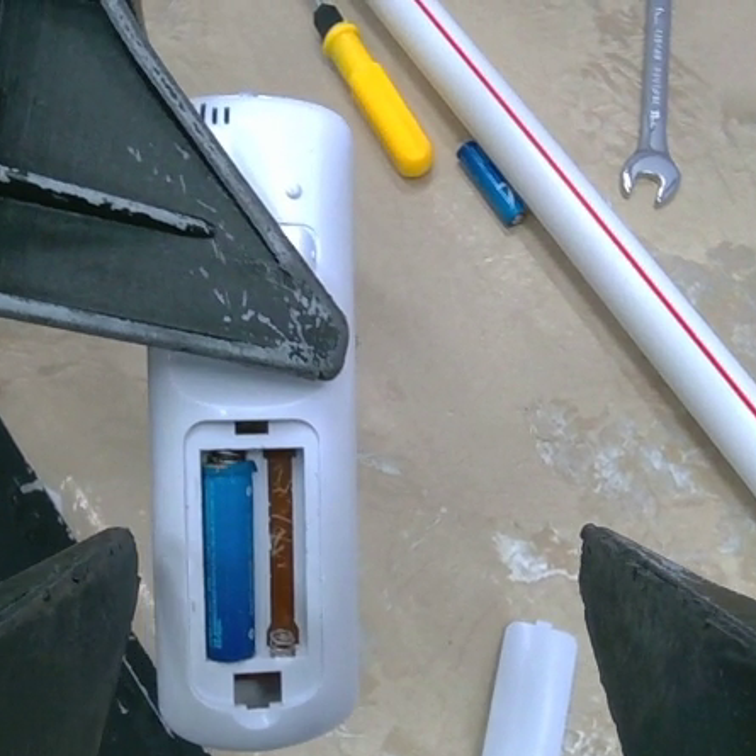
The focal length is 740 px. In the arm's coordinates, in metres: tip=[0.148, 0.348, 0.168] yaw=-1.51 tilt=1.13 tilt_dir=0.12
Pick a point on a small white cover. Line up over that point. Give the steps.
Small white cover: at (520, 738)
Going straight down, the gripper lands at: (364, 555)
Error right in the image ≈ 0.041 m
Error up in the image ≈ -0.049 m
Image right, in the arm's axes = (cos(yaw), sin(yaw)) = (cos(-1.51), sin(-1.51)) = (0.061, -0.998)
Image up, in the arm's axes = (-sin(yaw), cos(yaw)) = (0.998, 0.061)
Move = error right × image right + error up × image up = 0.041 × (0.061, -0.998) + (-0.049) × (0.998, 0.061) = (-0.046, -0.044) m
New position = tip + move = (0.148, 0.348) + (-0.046, -0.044) = (0.102, 0.304) m
Length of the move = √((-0.046)² + (-0.044)²) = 0.064 m
Already lined up (within 0.02 m)? 0.064 ≥ 0.02, so no
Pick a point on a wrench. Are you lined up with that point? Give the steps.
Wrench: at (651, 162)
Going straight down, the gripper lands at: (364, 555)
Error right in the image ≈ 0.110 m
Error up in the image ≈ 0.186 m
Image right, in the arm's axes = (cos(yaw), sin(yaw)) = (cos(-1.51), sin(-1.51)) = (0.061, -0.998)
Image up, in the arm's axes = (-sin(yaw), cos(yaw)) = (0.998, 0.061)
Move = error right × image right + error up × image up = 0.110 × (0.061, -0.998) + 0.186 × (0.998, 0.061) = (0.192, -0.098) m
New position = tip + move = (0.148, 0.348) + (0.192, -0.098) = (0.340, 0.250) m
Length of the move = √(0.192² + (-0.098)²) = 0.216 m
Lined up (within 0.02 m)? 0.216 ≥ 0.02, so no
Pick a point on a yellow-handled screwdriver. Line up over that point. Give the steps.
Yellow-handled screwdriver: at (396, 126)
Going straight down, the gripper lands at: (364, 555)
Error right in the image ≈ 0.000 m
Error up in the image ≈ 0.202 m
Image right, in the arm's axes = (cos(yaw), sin(yaw)) = (cos(-1.51), sin(-1.51)) = (0.061, -0.998)
Image up, in the arm's axes = (-sin(yaw), cos(yaw)) = (0.998, 0.061)
Move = error right × image right + error up × image up = 0.000 × (0.061, -0.998) + 0.202 × (0.998, 0.061) = (0.202, 0.012) m
New position = tip + move = (0.148, 0.348) + (0.202, 0.012) = (0.350, 0.360) m
Length of the move = √(0.202² + 0.012²) = 0.202 m
Already lined up (within 0.02 m)? 0.202 ≥ 0.02, so no
